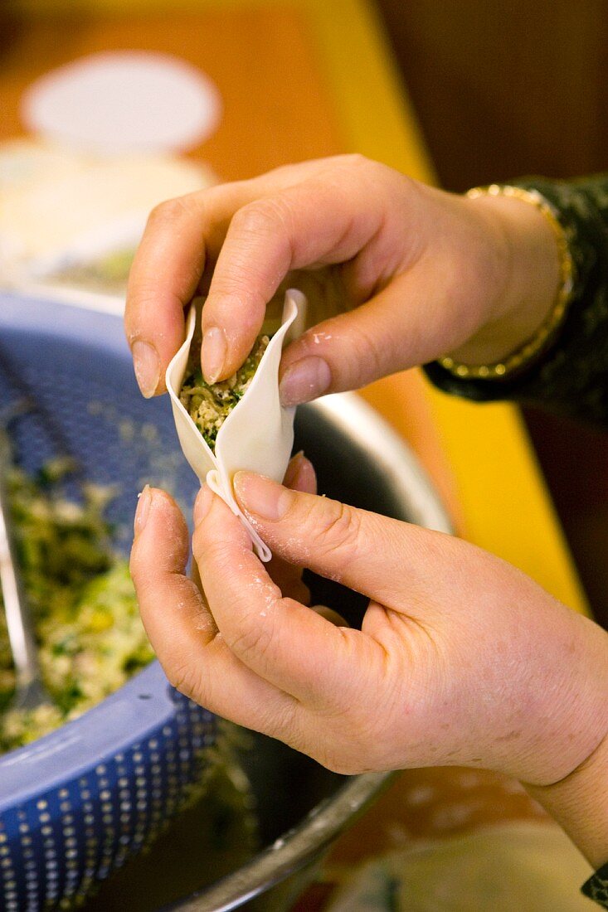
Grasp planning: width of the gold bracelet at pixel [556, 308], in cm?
6 cm

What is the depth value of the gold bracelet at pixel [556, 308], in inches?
16 in

